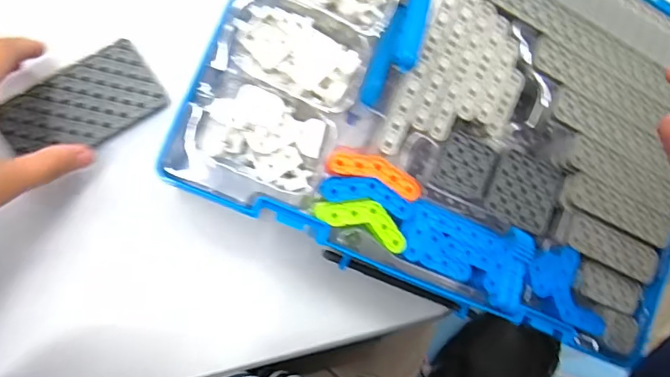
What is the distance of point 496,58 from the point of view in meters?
0.32

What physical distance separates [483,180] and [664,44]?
185mm

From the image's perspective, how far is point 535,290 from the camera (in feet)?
1.05

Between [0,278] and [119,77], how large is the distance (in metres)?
0.15

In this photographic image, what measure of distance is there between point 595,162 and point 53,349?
0.40 meters

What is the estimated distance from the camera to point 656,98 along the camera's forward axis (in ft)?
1.14

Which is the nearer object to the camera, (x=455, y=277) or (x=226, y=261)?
(x=455, y=277)

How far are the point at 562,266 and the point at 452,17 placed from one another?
0.19 metres

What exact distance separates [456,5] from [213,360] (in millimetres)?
302

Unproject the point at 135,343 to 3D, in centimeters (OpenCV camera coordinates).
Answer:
(-13.9, 10.8, 33.0)

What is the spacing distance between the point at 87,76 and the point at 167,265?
137 mm

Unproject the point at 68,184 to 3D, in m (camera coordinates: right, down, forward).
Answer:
(-0.176, -0.002, 0.317)

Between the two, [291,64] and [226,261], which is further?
[226,261]

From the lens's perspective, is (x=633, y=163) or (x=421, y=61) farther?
(x=633, y=163)

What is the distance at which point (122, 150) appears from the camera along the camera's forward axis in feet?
1.07

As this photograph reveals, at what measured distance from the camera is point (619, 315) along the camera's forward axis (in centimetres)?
33.4

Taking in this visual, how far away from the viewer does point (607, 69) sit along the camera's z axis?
13.38 inches

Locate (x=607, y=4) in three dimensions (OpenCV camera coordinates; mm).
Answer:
(201, -135, 343)

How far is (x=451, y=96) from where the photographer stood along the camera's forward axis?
1.024ft

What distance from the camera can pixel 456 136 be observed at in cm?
32.6

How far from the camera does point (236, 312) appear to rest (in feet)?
1.15
